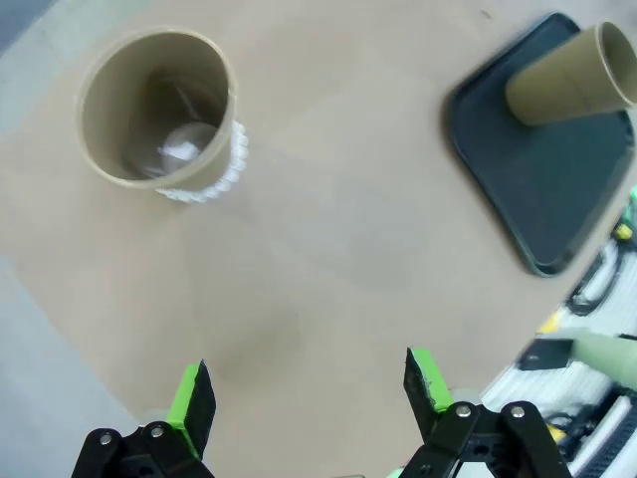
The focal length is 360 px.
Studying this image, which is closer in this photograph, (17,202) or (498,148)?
(17,202)

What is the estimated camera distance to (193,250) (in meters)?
0.312

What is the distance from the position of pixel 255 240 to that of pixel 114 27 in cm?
26.8

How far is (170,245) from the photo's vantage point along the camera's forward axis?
307mm

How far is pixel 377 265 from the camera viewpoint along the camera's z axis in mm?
352

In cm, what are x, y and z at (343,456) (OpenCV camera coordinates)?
(3.5, 23.4, 35.4)

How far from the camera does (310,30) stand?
0.324m

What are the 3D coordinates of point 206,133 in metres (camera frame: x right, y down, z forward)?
(-0.096, -0.102, 0.307)

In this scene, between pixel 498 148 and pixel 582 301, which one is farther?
pixel 582 301

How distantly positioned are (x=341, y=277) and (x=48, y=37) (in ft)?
1.350

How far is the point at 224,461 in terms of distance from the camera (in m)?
0.326

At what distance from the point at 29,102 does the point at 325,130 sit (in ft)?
1.020

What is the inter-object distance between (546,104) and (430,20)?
0.544 feet

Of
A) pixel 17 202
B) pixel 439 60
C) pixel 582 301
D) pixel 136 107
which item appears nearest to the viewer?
pixel 136 107

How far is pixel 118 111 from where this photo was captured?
7.42 inches

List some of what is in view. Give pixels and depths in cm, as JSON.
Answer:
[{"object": "tray", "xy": [543, 190], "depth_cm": 39.1}]

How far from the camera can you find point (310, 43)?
32.4cm

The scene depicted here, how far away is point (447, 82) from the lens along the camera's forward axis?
1.178ft
